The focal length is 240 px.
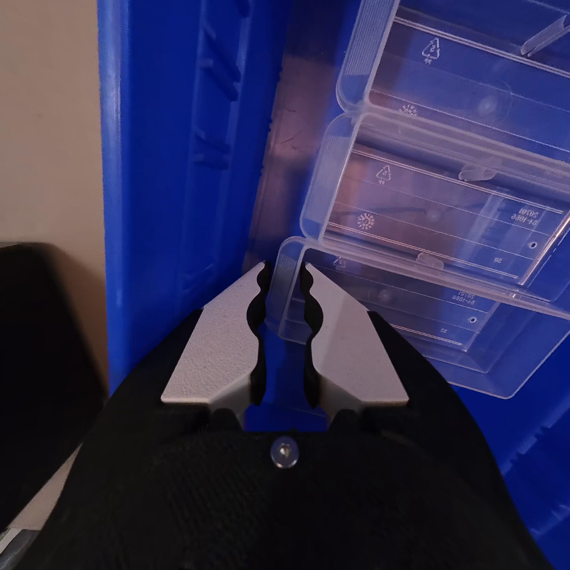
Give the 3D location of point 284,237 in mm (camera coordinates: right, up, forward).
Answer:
(0, 31, 155)

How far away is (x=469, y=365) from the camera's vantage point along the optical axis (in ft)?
0.528

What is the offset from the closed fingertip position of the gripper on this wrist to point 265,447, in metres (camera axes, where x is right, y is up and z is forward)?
(-0.004, -0.049, -0.102)

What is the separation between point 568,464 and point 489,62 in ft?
0.661

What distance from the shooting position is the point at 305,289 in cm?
12.0

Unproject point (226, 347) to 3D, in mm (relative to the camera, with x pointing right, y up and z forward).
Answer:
(-19, -20, 78)

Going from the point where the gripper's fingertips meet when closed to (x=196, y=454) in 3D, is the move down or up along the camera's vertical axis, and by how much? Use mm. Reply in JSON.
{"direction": "down", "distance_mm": 49}

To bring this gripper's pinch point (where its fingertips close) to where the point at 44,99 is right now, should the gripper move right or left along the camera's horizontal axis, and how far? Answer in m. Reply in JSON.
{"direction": "left", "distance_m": 0.137}

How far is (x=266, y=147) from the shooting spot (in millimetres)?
137

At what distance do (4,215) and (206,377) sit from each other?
21.0 cm

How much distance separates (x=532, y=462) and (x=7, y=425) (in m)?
0.306

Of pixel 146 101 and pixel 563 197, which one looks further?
pixel 563 197

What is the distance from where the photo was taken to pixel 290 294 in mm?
130

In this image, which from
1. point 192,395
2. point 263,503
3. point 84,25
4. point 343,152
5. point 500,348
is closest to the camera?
point 263,503

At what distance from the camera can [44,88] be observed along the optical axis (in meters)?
0.135

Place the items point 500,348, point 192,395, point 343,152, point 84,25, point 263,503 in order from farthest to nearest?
point 500,348 → point 84,25 → point 343,152 → point 192,395 → point 263,503

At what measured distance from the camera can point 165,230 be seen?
0.071 m

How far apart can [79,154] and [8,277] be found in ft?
0.285

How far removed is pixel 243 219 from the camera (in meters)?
0.133

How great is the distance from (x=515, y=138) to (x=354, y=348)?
5.75 inches

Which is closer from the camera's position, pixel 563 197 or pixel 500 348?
pixel 563 197

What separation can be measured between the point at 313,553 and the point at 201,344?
57 mm

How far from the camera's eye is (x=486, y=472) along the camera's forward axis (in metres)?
0.050

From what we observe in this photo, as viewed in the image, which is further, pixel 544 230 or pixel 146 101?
pixel 544 230

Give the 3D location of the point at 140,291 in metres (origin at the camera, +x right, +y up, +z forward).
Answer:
(-0.041, -0.002, 0.068)

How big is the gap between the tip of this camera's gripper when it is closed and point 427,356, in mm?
114

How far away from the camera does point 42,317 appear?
0.165 meters
